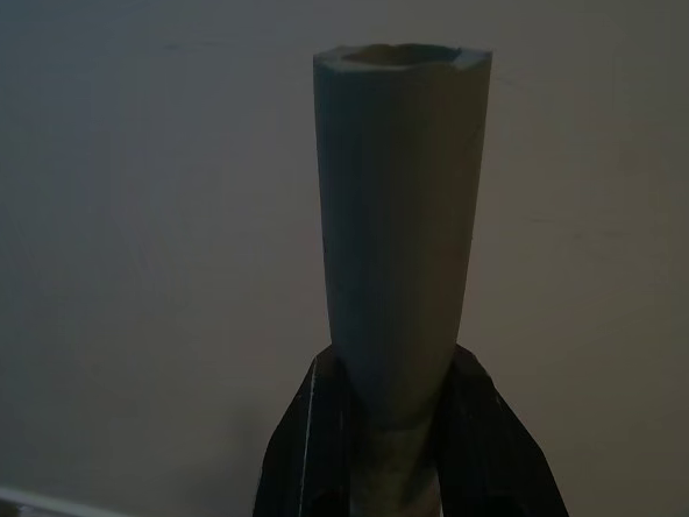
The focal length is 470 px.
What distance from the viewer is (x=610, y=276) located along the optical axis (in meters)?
0.418

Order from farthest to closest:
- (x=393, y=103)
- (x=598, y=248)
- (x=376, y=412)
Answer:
(x=598, y=248) > (x=376, y=412) > (x=393, y=103)

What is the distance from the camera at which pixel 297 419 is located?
7.4 cm

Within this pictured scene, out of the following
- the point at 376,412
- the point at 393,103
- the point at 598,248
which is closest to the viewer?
the point at 393,103

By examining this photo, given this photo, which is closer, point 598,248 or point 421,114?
point 421,114

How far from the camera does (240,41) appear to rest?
38.6 centimetres

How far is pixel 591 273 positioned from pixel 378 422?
1.313ft

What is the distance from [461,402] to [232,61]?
38.6 cm

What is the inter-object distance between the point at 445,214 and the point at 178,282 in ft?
1.557

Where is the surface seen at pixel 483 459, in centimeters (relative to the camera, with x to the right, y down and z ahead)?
(2.0, 2.9, 6.8)

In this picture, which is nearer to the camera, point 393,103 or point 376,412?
point 393,103

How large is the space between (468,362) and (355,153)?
4.6 cm

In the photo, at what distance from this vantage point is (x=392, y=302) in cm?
7.0

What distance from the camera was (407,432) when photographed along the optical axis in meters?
0.083

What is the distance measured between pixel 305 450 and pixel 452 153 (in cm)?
4.6

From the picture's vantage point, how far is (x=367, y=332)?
0.074m

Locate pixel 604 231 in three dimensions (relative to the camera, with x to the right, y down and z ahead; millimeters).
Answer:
(224, -23, 402)

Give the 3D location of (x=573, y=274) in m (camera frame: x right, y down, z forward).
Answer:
(0.206, 0.014, 0.422)

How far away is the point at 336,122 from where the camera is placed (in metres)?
0.062

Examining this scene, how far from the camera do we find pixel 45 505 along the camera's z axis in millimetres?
718

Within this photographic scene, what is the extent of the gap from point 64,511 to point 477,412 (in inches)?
33.66

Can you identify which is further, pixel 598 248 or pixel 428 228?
pixel 598 248

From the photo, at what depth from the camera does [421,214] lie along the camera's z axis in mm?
63
